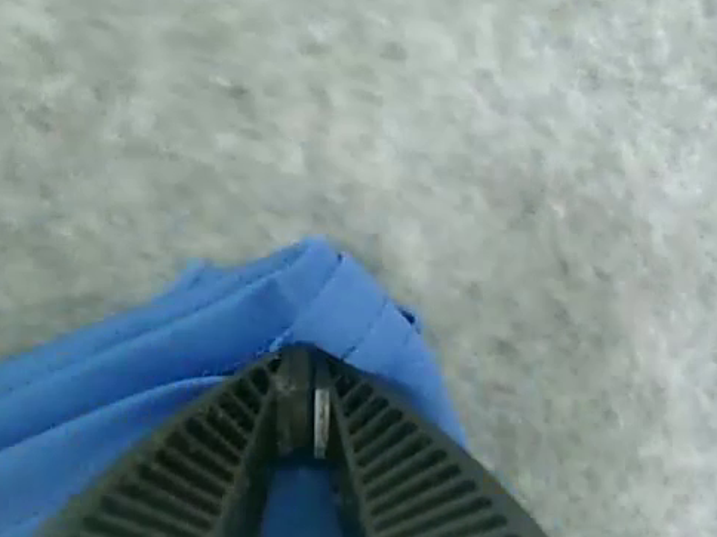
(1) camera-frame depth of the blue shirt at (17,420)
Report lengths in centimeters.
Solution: Depth: 11.0 cm.
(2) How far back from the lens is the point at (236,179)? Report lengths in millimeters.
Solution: Looks like 134 mm.
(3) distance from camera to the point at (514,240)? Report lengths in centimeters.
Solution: That's 15.1 cm.
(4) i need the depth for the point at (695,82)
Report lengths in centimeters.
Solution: Approximately 16.4 cm.
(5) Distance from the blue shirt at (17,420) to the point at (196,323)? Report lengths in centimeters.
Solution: Straight line: 3.2 cm.
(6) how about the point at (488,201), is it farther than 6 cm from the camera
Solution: Yes.
